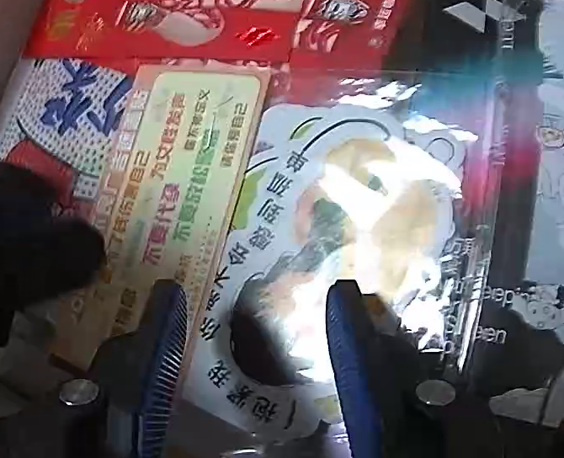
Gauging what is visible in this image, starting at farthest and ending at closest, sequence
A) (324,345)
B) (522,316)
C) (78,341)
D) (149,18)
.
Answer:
1. (149,18)
2. (78,341)
3. (324,345)
4. (522,316)

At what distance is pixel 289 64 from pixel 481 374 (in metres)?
0.107

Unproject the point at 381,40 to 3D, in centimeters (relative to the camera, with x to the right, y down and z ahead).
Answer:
(3.1, -5.6, 14.8)

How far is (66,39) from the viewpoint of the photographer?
198 mm

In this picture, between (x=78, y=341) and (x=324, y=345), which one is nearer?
(x=324, y=345)

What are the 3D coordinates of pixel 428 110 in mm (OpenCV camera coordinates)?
(41, -32, 136)

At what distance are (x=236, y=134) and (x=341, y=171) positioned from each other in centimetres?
3.6

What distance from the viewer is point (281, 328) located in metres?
0.140

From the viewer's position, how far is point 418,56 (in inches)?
5.57

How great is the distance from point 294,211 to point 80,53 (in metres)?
0.118

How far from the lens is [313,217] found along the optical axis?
5.66 inches

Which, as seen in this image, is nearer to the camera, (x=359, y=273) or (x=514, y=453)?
(x=514, y=453)

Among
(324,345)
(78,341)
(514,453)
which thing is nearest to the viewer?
(514,453)

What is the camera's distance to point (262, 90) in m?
0.158

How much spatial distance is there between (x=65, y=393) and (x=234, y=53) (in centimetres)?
12.5

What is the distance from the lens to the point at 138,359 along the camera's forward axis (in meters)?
0.089

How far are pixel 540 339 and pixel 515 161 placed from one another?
4.5cm

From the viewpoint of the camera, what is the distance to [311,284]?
14.0 cm

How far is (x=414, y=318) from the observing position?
4.92 inches

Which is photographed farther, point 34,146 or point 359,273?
point 34,146

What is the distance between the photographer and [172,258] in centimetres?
15.5

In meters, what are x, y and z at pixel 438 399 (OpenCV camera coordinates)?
(0.025, 0.028, 0.079)

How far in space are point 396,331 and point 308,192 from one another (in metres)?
0.046
